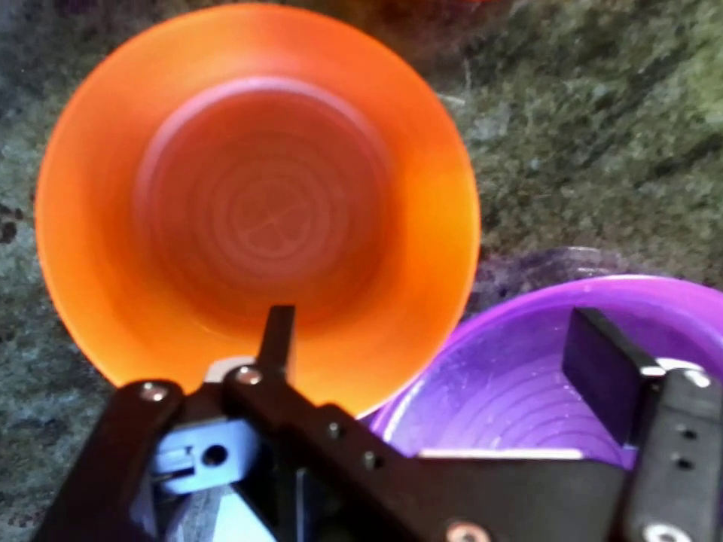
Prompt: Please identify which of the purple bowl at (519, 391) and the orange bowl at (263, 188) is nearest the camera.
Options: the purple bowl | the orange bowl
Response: the orange bowl

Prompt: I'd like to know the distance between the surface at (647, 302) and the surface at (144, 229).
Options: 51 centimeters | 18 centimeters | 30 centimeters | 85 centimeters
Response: 18 centimeters

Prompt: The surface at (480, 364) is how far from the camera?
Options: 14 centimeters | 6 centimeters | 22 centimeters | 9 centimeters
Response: 22 centimeters

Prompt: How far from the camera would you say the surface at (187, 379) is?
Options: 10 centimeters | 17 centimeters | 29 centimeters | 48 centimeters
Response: 17 centimeters

